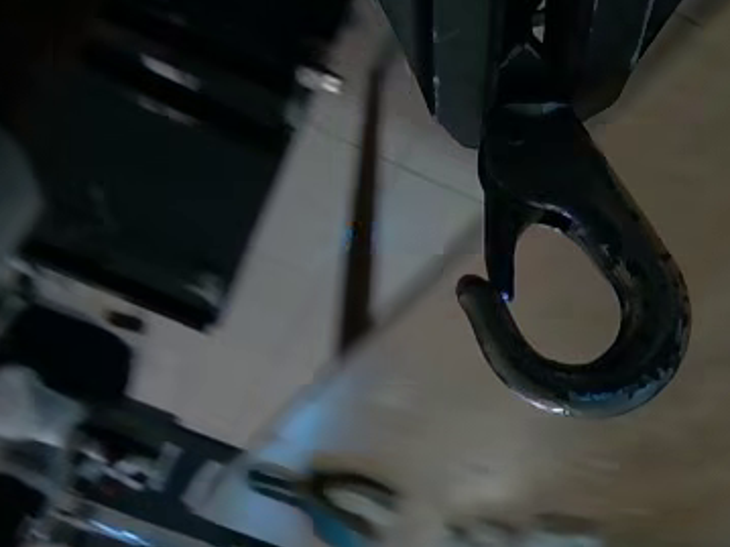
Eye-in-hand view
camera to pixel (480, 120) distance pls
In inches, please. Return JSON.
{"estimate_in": 3.6}
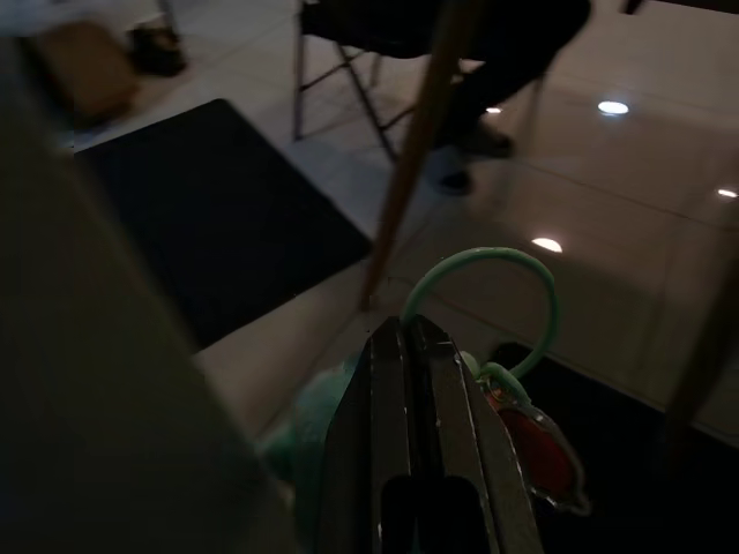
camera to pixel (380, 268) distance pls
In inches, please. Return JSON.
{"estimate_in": 35.4}
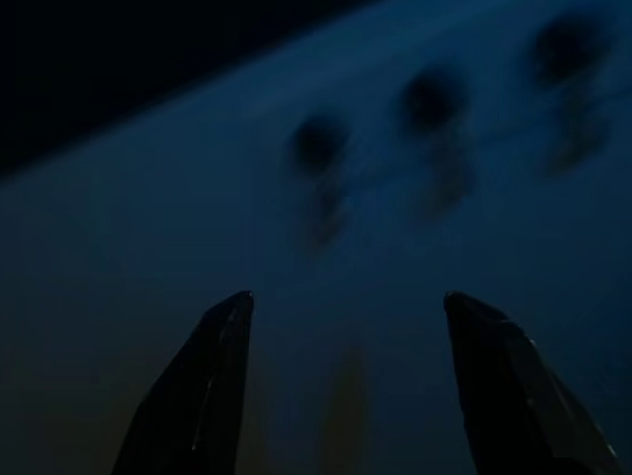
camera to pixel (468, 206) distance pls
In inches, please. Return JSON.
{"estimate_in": 7.1}
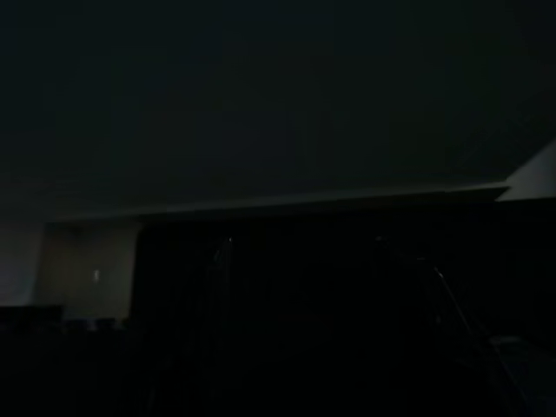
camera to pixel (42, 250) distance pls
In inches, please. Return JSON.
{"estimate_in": 32.2}
